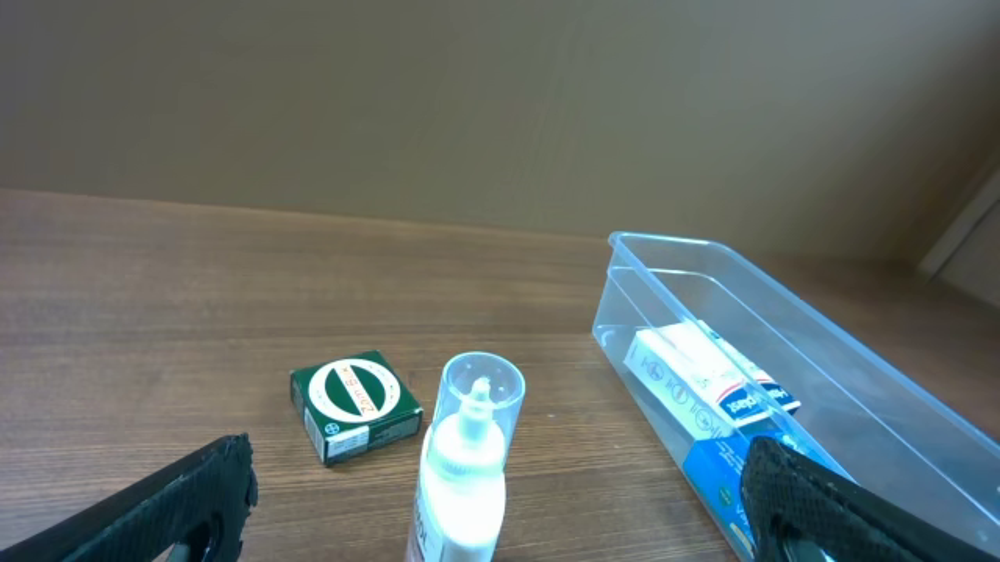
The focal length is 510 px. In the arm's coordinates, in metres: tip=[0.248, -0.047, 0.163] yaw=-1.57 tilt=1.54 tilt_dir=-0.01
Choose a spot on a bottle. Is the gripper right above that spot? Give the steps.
Bottle: at (460, 501)
Spot straight below the gripper: below the image
Error right in the image ≈ 0.003 m
Error up in the image ≈ 0.053 m
Image right, in the arm's axes = (cos(yaw), sin(yaw)) = (cos(-1.57), sin(-1.57)) = (0.001, -1.000)
Image up, in the arm's axes = (-sin(yaw), cos(yaw)) = (1.000, 0.001)
Move = error right · image right + error up · image up = 0.003 · (0.001, -1.000) + 0.053 · (1.000, 0.001) = (0.053, -0.003) m
Target = tip + move = (0.248, -0.047) + (0.053, -0.003) = (0.301, -0.050) m
Length of the move = √(0.053² + (-0.003)²) = 0.053 m
Lined up (within 0.02 m)? 0.053 ≥ 0.02, so no
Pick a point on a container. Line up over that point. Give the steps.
Container: at (891, 437)
Spot straight below the gripper: below the image
Error right in the image ≈ 0.279 m
Error up in the image ≈ 0.168 m
Image right, in the arm's axes = (cos(yaw), sin(yaw)) = (cos(-1.57), sin(-1.57)) = (0.001, -1.000)
Image up, in the arm's axes = (-sin(yaw), cos(yaw)) = (1.000, 0.001)
Move = error right · image right + error up · image up = 0.279 · (0.001, -1.000) + 0.168 · (1.000, 0.001) = (0.168, -0.279) m
Target = tip + move = (0.248, -0.047) + (0.168, -0.279) = (0.416, -0.326) m
Length of the move = √(0.168² + (-0.279)²) = 0.326 m
Lined up before the move (within 0.02 m)? 0.326 ≥ 0.02, so no
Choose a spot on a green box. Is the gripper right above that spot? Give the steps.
Green box: at (360, 408)
Spot straight below the gripper: below the image
Error right in the image ≈ -0.054 m
Error up in the image ≈ 0.169 m
Image right, in the arm's axes = (cos(yaw), sin(yaw)) = (cos(-1.57), sin(-1.57)) = (0.001, -1.000)
Image up, in the arm's axes = (-sin(yaw), cos(yaw)) = (1.000, 0.001)
Move = error right · image right + error up · image up = -0.054 · (0.001, -1.000) + 0.169 · (1.000, 0.001) = (0.169, 0.054) m
Target = tip + move = (0.248, -0.047) + (0.169, 0.054) = (0.417, 0.007) m
Length of the move = √(0.169² + 0.054²) = 0.177 m
Lined up (within 0.02 m)? 0.177 ≥ 0.02, so no
